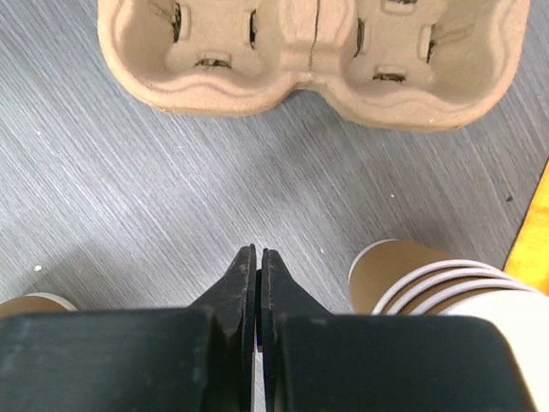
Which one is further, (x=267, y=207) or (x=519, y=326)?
(x=267, y=207)

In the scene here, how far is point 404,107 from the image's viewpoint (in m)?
0.192

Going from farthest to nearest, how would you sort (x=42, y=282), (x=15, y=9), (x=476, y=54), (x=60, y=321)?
(x=42, y=282)
(x=15, y=9)
(x=476, y=54)
(x=60, y=321)

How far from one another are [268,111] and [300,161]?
0.040 m

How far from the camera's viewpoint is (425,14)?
0.737 feet

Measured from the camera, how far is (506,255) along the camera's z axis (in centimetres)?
28.1

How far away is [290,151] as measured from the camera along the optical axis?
258mm

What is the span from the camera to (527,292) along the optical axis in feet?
0.476

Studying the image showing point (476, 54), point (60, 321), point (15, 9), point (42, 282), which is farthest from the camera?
point (42, 282)

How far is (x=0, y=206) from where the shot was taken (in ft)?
0.828

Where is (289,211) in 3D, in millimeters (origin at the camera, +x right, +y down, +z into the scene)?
(11, 4, 265)

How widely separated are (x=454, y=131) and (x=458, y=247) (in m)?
0.085

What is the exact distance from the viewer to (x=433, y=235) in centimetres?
27.4

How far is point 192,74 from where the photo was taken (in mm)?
188

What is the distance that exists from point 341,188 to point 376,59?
87 mm

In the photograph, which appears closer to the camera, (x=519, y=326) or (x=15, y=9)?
(x=519, y=326)

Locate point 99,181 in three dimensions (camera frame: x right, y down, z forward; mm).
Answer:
(-121, -17, 254)

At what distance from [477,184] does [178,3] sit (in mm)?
235

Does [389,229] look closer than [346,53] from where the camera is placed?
No

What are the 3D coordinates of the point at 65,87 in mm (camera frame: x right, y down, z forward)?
(-138, -79, 242)

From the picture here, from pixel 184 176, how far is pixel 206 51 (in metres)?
0.083

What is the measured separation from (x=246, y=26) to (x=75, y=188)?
157mm

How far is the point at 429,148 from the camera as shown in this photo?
263mm
